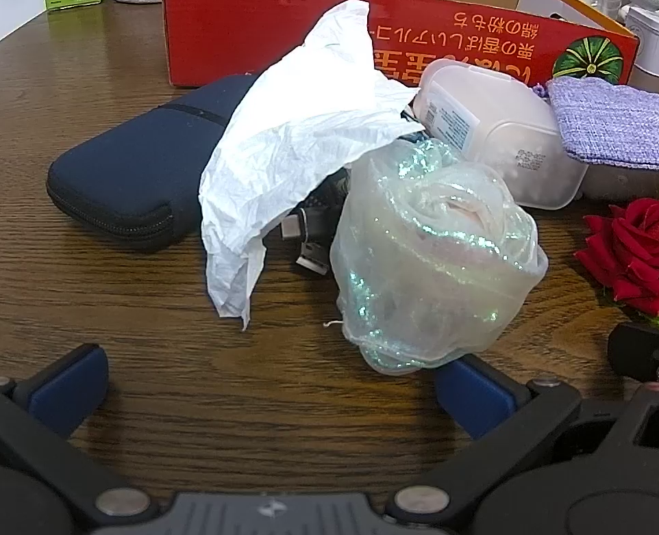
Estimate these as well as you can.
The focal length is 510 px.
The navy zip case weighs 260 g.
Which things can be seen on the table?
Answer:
Zip case, crumpled white sheet, iridescent bundle, translucent container, purple fabric item, red flower, printed box
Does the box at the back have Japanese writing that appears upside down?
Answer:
Yes, the Japanese writing on it appears upside down.
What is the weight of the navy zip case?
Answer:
The navy zip case weighs 260 g.
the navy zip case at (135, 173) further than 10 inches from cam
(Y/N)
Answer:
N
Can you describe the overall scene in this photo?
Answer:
A gripper with two blue-padded jaws reaches over a dark wood-grain table cluttered with assorted items. A crumpled white sheet and a bundle of shiny, see-through material sit in the middle, with a dark zip case on the left and a red flower on the right. A box with Japanese writing stands behind them.
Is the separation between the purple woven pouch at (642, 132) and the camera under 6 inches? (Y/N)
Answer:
N
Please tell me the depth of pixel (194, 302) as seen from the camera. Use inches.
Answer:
approximately 6.9 inches
